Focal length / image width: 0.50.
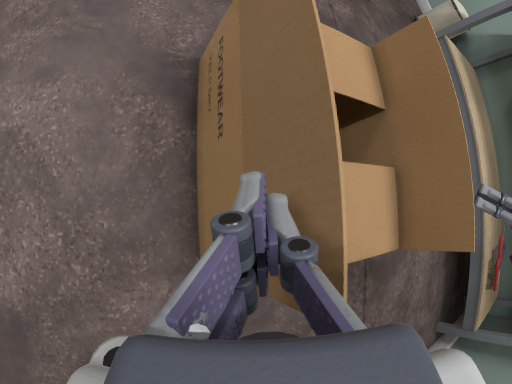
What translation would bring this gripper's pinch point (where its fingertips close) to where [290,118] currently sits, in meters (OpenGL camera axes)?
(0.026, 0.081, -0.089)

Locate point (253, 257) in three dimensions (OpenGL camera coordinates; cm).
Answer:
(-0.1, -2.5, -9.5)

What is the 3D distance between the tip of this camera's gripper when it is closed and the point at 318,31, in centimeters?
16.2

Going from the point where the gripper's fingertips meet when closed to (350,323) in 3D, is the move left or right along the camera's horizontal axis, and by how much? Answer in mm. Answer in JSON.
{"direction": "right", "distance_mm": 21}

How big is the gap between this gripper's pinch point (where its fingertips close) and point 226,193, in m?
0.242

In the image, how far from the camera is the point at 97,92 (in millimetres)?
448

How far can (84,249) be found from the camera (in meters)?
0.416

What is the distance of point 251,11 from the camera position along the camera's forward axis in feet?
0.966

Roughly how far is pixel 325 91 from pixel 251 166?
137mm

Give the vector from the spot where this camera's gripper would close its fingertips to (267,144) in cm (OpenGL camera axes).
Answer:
(0.7, 6.4, -12.7)

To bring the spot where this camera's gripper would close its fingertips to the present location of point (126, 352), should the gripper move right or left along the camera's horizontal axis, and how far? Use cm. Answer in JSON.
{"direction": "left", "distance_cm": 1.7}

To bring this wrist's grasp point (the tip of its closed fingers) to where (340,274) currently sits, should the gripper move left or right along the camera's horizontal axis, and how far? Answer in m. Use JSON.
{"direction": "right", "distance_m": 0.054}

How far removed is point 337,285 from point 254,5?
1.142 feet

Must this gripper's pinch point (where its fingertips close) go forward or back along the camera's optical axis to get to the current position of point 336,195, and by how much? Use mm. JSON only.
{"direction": "forward", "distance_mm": 39}

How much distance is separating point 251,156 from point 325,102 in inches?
5.15

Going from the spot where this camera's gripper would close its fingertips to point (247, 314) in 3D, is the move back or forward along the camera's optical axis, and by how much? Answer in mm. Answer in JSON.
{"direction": "back", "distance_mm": 30}

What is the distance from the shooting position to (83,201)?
424mm

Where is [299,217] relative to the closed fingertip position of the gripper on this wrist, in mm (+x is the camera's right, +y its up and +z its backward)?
(31, -6, -78)

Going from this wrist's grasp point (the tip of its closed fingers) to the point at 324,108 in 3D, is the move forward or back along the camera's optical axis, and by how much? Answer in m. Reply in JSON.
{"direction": "forward", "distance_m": 0.048}

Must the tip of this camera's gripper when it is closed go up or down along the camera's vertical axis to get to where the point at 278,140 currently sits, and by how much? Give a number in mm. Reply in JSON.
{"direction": "up", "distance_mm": 64}
